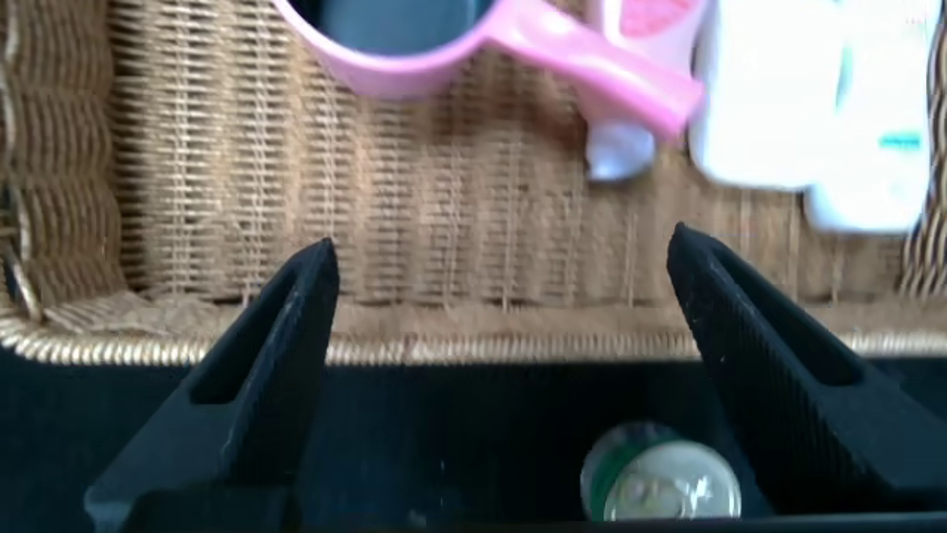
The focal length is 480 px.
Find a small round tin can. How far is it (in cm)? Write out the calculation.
Position in the image: (656, 475)
Edge pixels: (581, 472), (731, 468)
Span in pixels = √((731 − 581)² + (472 − 468)²) = 150 px
True span ≈ 6.7 cm
Distance = focal length × true span / span in pixels = 480 × 6.7 / 150 = 21.4 cm
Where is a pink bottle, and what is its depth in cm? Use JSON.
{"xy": [653, 27], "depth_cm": 19.5}
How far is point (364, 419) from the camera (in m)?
0.23
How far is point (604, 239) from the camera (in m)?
0.23
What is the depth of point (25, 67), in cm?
15.5
